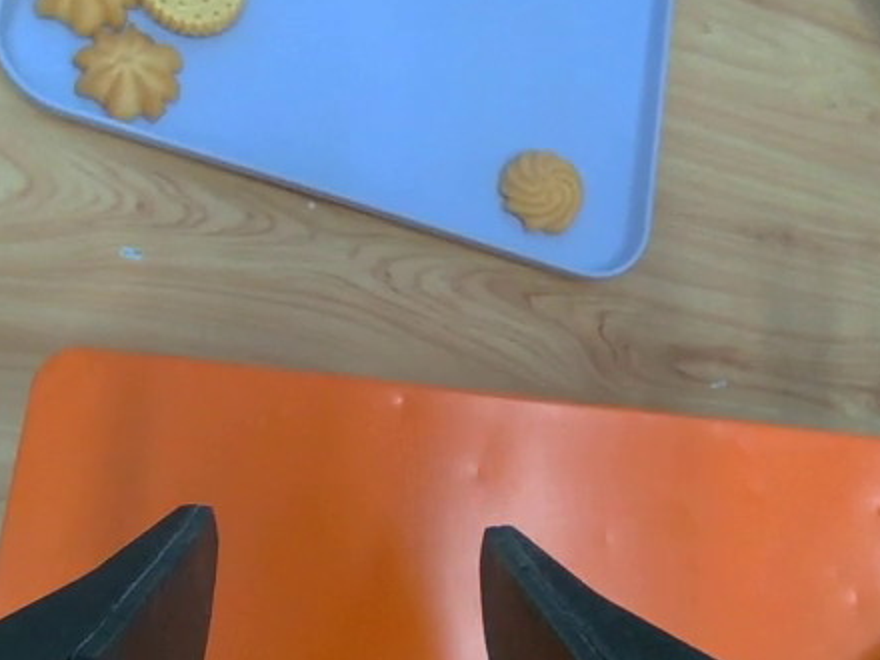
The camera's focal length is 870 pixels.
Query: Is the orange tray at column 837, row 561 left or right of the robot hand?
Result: right
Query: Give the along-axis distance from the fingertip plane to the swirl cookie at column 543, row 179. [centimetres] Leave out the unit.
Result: 27.5
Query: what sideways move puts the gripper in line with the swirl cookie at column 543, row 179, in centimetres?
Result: right by 8.8
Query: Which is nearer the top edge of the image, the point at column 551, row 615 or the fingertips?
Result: the fingertips
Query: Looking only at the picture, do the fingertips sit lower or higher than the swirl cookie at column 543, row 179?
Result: lower
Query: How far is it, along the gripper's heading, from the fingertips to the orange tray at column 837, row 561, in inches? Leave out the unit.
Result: 1.9
